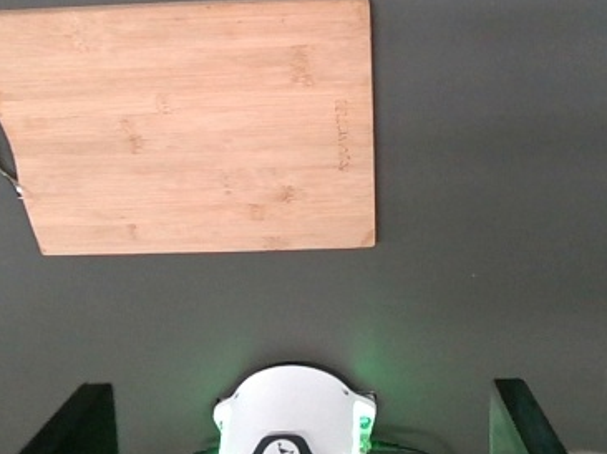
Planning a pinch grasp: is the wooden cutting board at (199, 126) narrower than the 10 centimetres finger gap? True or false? False
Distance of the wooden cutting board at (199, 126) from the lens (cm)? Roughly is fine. 56 centimetres
